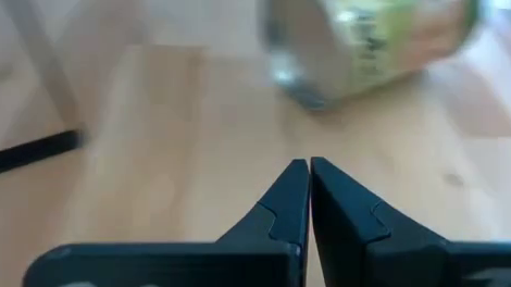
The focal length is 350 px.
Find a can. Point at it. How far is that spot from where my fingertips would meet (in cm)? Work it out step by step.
Where the fingertips would meet: at (308, 174), depth ≈ 11.0 cm
Can: at (370, 16), depth ≈ 14.9 cm
Forward = object depth - fingertip depth = 14.9 - 11.0 = 3.9 cm
Right of the fingertips ≈ 3.0 cm
Down from the fingertips ≈ -6.0 cm
Distance = sqrt(forward^2 + right^2 + down^2) = sqrt(3.9^2 + 3.0^2 + (-6.0)^2) = 7.8 cm
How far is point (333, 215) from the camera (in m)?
0.079
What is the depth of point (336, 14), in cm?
14.4
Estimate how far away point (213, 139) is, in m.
0.168
